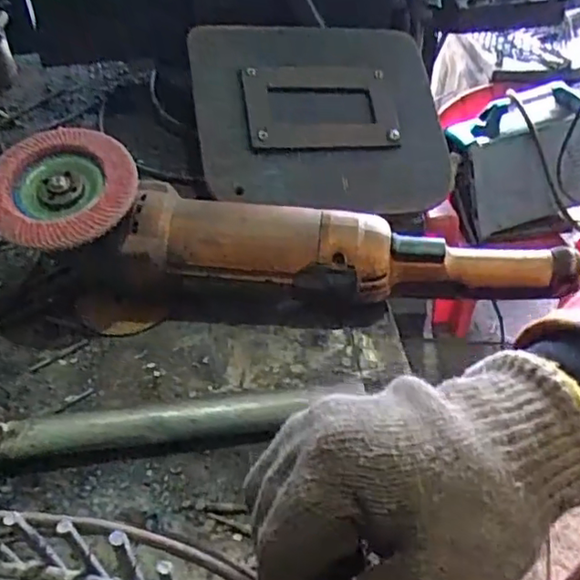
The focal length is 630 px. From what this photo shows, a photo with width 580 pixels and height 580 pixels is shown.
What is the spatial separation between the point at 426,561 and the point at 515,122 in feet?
4.427

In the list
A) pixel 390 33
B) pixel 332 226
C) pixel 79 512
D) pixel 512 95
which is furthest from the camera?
pixel 512 95

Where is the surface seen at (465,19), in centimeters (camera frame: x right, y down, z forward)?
(32.1, -49.4, 113.6)

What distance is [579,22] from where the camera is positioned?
5.148 ft

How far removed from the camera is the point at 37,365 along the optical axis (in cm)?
42.1

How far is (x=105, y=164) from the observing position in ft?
1.320

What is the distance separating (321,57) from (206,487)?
0.382m

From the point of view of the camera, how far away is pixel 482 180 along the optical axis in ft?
4.622

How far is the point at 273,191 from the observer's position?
1.692 ft

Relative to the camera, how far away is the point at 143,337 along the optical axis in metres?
0.436

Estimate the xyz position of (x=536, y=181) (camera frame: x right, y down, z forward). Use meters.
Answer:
(0.564, -0.247, 1.427)

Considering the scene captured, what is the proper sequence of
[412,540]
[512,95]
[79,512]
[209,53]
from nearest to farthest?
1. [412,540]
2. [79,512]
3. [209,53]
4. [512,95]

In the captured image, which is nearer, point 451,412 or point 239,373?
point 451,412

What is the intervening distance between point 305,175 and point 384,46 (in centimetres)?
15.6

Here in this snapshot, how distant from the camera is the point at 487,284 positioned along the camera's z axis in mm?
427

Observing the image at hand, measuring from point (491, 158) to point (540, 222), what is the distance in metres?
0.239

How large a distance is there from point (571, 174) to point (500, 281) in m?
1.150

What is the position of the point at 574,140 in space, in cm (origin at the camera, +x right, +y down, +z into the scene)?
(63.8, -33.4, 139.5)

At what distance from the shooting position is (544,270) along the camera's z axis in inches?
16.64

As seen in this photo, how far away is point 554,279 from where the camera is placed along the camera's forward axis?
42.3cm

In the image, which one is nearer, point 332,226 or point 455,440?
point 455,440

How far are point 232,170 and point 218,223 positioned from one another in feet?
0.345

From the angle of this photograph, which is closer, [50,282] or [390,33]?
[50,282]
